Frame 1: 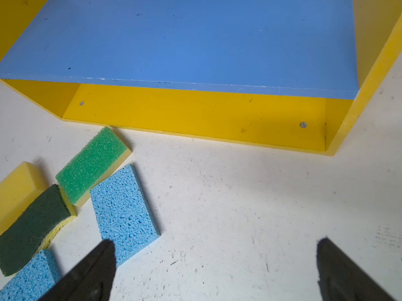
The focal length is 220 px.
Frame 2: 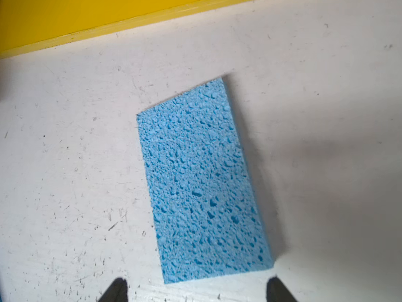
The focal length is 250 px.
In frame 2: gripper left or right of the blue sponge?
left
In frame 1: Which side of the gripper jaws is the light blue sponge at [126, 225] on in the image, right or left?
left
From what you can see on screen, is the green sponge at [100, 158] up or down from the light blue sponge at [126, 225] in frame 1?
up
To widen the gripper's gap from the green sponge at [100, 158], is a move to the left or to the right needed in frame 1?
right
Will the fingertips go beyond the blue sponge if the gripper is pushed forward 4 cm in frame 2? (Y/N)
N.
